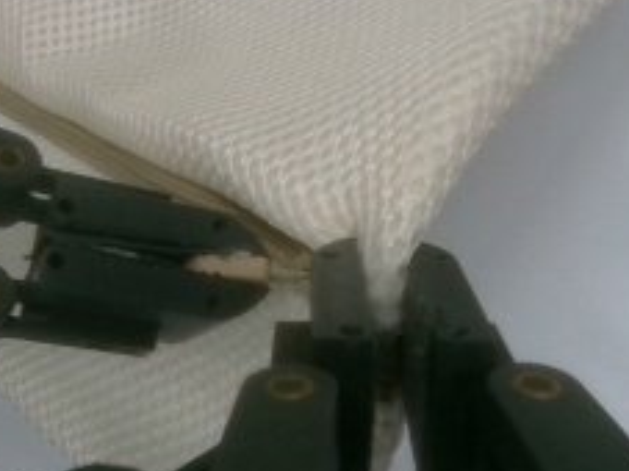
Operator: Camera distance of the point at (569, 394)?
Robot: 6.6 cm.
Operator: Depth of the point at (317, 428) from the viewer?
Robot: 6.2 cm.
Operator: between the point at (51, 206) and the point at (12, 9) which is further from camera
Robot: The point at (12, 9).
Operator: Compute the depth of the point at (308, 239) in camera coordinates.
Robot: 11.8 cm.
